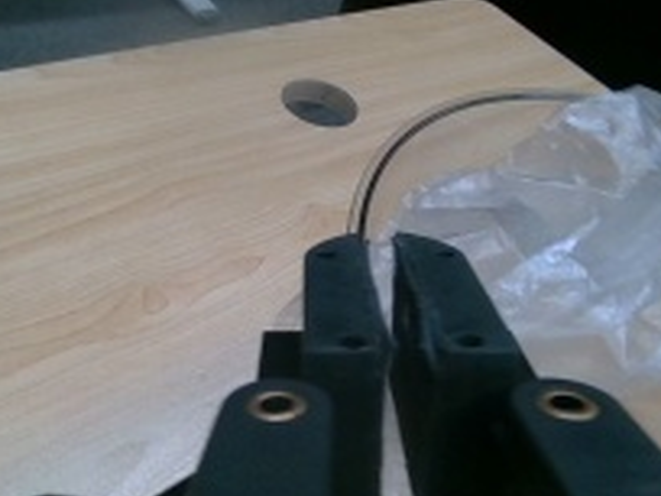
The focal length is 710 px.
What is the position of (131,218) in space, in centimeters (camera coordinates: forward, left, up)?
(33.5, 9.6, 1.4)

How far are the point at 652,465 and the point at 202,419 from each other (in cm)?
23.1

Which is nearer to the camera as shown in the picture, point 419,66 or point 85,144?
point 85,144

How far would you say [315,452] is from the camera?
6.4 centimetres

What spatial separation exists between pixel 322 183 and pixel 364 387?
1.028ft

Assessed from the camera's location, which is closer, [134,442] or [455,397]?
[455,397]

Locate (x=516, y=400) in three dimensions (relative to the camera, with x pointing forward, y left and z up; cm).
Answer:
(7.2, -1.9, -1.6)

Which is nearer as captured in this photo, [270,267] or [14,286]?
[14,286]

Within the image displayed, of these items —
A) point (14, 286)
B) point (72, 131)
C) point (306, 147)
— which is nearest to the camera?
point (14, 286)

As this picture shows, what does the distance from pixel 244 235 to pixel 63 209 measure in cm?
8.7

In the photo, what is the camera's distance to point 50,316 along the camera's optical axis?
286mm

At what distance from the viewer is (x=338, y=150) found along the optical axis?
0.417 m

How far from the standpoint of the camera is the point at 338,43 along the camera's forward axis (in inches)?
19.83

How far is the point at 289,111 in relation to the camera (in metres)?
0.430

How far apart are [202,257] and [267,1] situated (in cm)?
172.2

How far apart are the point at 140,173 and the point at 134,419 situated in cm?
14.1

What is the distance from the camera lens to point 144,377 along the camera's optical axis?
0.915ft

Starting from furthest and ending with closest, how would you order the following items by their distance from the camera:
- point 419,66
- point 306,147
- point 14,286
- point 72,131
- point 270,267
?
1. point 419,66
2. point 306,147
3. point 72,131
4. point 270,267
5. point 14,286

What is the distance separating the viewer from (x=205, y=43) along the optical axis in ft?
1.504

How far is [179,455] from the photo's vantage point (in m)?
0.260

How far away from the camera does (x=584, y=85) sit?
0.559m

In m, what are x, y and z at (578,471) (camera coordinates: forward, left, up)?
(0.062, -0.022, -0.020)

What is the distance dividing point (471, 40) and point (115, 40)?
1.225 m
